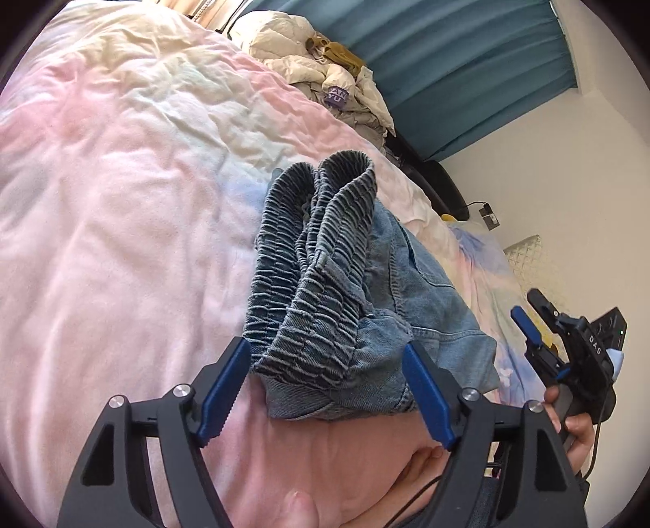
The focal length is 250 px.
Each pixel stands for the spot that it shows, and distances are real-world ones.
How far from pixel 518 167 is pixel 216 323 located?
1.948 metres

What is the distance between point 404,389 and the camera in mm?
154

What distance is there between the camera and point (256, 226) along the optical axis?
21.4 cm

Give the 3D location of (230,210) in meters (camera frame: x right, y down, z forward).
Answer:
(-0.083, -0.058, 0.203)

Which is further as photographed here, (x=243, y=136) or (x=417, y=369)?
(x=243, y=136)

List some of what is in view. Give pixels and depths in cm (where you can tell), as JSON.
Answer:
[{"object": "teal curtain", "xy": [467, 61]}, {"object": "bed", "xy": [122, 244], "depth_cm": 11.5}, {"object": "gathered dark waistband", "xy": [313, 260]}, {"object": "jeans", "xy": [406, 293]}]

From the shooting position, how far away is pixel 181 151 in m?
0.177

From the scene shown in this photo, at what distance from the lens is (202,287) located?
15.3 cm

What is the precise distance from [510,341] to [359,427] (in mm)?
818

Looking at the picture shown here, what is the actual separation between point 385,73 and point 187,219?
61.18 inches

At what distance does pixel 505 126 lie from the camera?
4.307ft

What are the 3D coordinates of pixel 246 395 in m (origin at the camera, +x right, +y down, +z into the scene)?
(-0.051, 0.077, 0.144)

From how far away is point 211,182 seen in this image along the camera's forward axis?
0.197 metres

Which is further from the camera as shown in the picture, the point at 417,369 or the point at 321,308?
the point at 321,308

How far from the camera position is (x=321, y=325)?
13.4 centimetres

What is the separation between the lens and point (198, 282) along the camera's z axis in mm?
151

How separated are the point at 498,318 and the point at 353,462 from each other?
2.839ft

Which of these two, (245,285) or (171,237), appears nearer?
(171,237)
